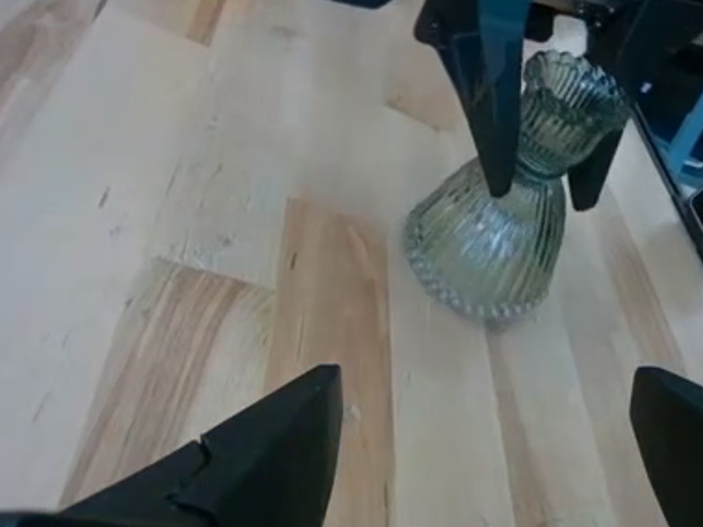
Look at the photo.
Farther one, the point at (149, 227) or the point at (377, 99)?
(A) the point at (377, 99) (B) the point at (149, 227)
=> (A) the point at (377, 99)
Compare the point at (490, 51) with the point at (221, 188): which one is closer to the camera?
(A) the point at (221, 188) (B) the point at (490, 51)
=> (B) the point at (490, 51)
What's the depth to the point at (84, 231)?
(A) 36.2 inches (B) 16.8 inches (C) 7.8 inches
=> (C) 7.8 inches
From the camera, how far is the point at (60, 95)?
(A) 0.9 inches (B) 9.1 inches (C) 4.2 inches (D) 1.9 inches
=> (B) 9.1 inches
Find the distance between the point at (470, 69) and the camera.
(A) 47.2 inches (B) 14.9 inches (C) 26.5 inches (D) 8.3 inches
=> (D) 8.3 inches
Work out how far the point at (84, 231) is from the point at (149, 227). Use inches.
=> 0.8 inches
